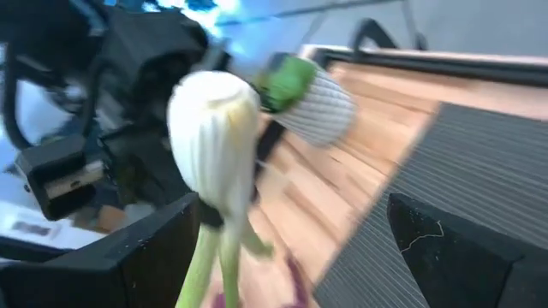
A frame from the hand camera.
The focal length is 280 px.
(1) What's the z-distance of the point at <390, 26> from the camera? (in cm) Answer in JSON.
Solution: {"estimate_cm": 187.3}
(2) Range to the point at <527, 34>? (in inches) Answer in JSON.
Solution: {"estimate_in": 46.2}
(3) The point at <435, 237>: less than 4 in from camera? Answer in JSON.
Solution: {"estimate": true}
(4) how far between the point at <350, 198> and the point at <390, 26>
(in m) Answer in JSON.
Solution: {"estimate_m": 1.836}
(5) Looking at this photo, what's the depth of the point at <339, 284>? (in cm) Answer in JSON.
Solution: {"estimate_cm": 40.7}
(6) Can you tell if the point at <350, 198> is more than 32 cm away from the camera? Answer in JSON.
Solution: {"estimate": true}
